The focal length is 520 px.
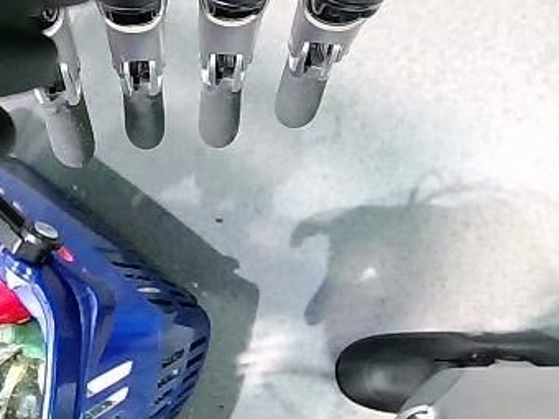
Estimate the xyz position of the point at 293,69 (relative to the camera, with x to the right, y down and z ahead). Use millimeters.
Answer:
(3, -41, 165)

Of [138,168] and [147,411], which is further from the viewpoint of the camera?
[138,168]

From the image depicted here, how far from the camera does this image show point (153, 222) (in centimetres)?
60.7

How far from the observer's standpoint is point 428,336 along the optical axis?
1.733ft

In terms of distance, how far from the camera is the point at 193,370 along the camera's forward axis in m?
0.48

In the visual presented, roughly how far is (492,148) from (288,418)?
1.134ft

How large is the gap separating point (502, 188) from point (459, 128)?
0.234 feet

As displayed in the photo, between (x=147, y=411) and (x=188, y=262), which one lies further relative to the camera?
(x=188, y=262)

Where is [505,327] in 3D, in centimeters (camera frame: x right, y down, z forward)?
(21.5, 11.8, 55.8)

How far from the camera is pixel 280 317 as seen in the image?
58.0cm

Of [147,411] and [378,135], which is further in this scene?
[378,135]

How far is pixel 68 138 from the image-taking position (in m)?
0.15

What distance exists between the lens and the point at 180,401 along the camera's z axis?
46.3 centimetres

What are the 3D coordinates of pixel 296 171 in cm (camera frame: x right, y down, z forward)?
(1.6, -4.1, 59.3)

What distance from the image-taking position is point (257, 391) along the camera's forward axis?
1.891ft

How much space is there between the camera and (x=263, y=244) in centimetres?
59.0

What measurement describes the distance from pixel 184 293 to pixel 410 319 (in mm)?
232

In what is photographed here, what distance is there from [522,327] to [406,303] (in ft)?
0.34

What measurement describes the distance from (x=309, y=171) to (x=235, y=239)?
108 millimetres

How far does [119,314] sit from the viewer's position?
0.985 feet

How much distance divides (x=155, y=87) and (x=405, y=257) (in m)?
0.45
